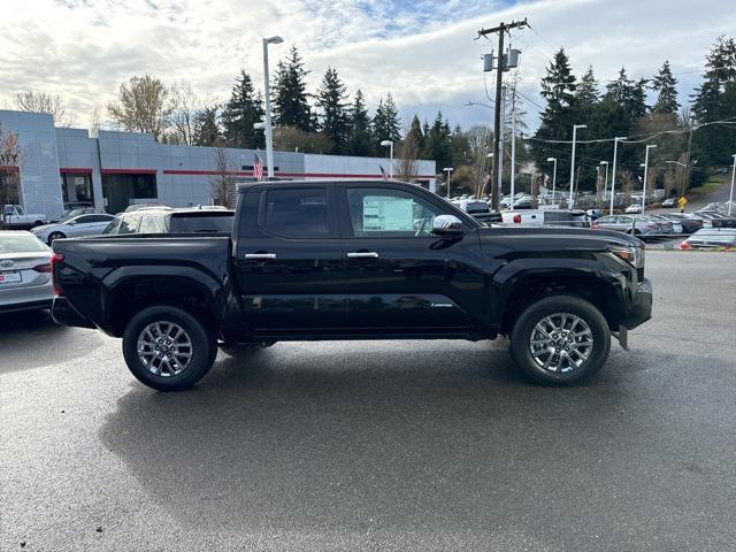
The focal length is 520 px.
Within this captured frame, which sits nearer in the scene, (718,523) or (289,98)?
(718,523)

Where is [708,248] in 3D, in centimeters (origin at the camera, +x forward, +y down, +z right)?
(1972, -103, 1304)

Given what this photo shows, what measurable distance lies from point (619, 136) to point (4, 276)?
3132 inches

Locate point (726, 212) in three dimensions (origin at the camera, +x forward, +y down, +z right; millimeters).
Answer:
(56969, -7053, 39585)

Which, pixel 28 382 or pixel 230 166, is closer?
pixel 28 382

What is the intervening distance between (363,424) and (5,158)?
2328 cm

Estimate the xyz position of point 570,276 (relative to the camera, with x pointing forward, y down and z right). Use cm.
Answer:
(483, 1, 190)

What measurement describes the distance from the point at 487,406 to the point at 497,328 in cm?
81

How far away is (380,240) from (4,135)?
111 ft

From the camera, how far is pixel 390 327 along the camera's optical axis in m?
4.93

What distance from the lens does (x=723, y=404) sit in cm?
439

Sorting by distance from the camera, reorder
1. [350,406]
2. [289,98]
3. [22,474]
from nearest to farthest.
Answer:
[22,474] < [350,406] < [289,98]

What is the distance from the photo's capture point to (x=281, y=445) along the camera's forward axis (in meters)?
3.86

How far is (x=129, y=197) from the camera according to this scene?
1665 inches

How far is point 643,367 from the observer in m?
5.43

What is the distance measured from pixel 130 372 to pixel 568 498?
434 cm

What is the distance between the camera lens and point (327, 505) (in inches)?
122

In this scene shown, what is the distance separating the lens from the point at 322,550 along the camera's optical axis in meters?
2.70

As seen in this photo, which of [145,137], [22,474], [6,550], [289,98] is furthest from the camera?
[289,98]

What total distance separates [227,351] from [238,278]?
1989mm

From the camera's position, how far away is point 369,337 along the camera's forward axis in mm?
5000

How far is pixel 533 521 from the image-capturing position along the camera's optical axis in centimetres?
289

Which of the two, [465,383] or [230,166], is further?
[230,166]
